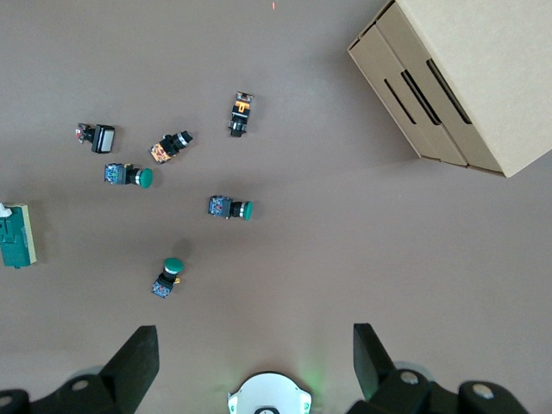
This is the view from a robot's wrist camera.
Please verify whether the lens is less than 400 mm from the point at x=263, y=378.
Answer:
nope
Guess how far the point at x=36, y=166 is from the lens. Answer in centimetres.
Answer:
63.4 cm
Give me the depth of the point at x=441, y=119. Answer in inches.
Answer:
17.4 in
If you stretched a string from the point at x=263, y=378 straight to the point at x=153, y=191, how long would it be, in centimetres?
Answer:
46.7 cm
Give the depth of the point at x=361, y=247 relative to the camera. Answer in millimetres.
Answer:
672 mm
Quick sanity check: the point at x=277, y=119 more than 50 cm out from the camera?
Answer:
yep
